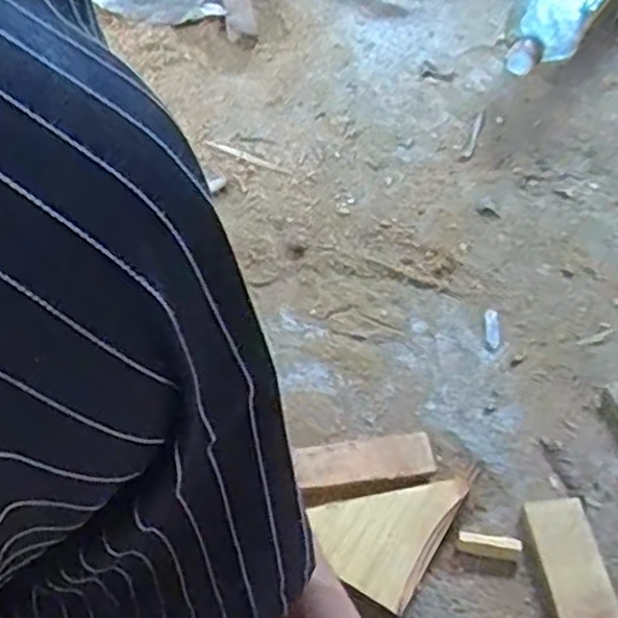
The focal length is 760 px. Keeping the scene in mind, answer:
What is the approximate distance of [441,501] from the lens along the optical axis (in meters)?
0.541

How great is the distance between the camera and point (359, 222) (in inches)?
27.94

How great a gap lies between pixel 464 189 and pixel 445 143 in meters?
0.064

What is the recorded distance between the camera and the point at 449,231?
704 millimetres

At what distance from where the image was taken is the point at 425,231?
70.3 cm

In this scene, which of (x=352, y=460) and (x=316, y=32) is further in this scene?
(x=316, y=32)

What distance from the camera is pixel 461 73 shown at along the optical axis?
83.7cm

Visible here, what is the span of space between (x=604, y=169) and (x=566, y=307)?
18.4cm

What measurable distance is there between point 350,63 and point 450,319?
14.39 inches

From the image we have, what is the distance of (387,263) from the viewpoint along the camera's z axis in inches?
26.80

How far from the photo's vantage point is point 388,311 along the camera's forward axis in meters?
0.648

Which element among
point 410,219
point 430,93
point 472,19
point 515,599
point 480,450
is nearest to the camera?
point 515,599

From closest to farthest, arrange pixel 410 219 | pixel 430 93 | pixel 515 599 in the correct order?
pixel 515 599 < pixel 410 219 < pixel 430 93

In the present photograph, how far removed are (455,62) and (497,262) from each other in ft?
0.914

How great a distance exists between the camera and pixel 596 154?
776mm

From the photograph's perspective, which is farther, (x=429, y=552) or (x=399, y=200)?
(x=399, y=200)

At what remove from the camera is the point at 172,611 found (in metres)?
0.273

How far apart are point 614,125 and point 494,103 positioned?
0.122 m

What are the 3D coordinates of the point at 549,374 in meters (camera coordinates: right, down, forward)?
(0.192, 0.053, 0.620)

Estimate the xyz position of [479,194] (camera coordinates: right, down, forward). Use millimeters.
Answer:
(162, -109, 735)

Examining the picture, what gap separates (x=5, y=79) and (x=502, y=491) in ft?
1.633

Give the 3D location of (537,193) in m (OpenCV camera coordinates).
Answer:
(0.217, -0.110, 0.742)
